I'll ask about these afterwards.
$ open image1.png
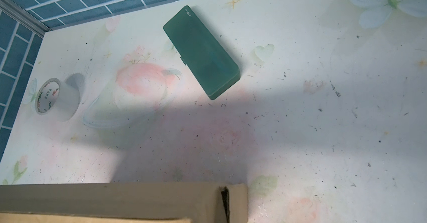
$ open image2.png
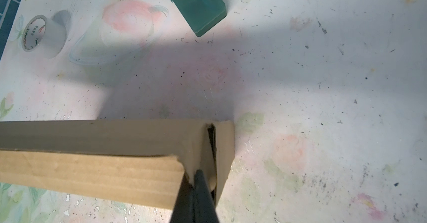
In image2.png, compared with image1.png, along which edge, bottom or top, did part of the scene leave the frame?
Top
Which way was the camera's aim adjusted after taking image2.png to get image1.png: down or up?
Up
